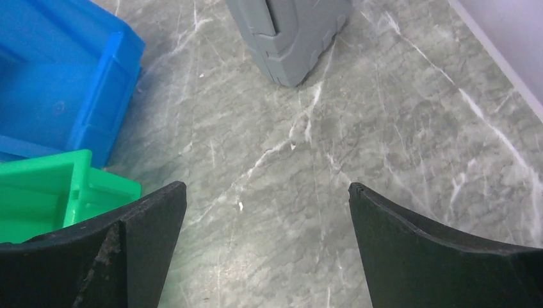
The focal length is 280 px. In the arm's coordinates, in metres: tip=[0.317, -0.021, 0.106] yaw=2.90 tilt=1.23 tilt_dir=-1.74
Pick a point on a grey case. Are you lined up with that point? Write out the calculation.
Grey case: pixel (291, 32)
Where the gripper would land if lowered vertically: (294, 213)
Gap right in the picture ≈ 0.012 m
Gap up in the picture ≈ 0.124 m
Picture right, in the arm's axes = (cos(yaw), sin(yaw)) = (cos(2.90), sin(2.90)) = (-0.971, 0.239)
Picture up, in the arm's axes = (-sin(yaw), cos(yaw)) = (-0.239, -0.971)
Move = gap right · picture right + gap up · picture up = 0.012 · (-0.971, 0.239) + 0.124 · (-0.239, -0.971) = (-0.041, -0.118) m
New position = tip + move = (0.317, -0.021) + (-0.041, -0.118) = (0.276, -0.139) m
Distance to move = √((-0.041)² + (-0.118)²) = 0.125 m
Lined up (within 0.02 m)? 0.125 ≥ 0.02, so no
